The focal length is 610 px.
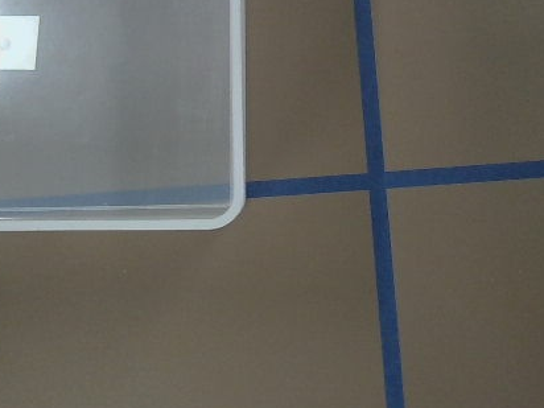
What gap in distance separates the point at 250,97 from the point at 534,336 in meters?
0.213

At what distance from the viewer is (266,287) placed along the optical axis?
360 millimetres

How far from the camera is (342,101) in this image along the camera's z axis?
0.366 meters

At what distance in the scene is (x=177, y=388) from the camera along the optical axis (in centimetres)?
35.7

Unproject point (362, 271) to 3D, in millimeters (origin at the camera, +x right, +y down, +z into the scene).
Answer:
(52, 39, 359)

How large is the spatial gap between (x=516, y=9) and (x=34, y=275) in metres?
0.329

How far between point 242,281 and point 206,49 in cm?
14.2

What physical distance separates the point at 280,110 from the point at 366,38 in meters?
0.068

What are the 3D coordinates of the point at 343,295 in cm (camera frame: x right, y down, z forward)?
(4.1, 5.2, 35.8)

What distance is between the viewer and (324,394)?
35.5 centimetres

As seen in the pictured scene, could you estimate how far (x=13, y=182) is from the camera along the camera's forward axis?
1.211 feet

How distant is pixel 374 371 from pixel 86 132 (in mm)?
220

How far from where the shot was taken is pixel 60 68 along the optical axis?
37.3 cm

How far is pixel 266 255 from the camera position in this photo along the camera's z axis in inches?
14.22

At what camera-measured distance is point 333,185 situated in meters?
0.363

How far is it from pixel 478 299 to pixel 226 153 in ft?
0.551

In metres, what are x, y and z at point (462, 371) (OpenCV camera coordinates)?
(0.107, 0.094, 0.354)

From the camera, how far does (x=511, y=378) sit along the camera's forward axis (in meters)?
0.353
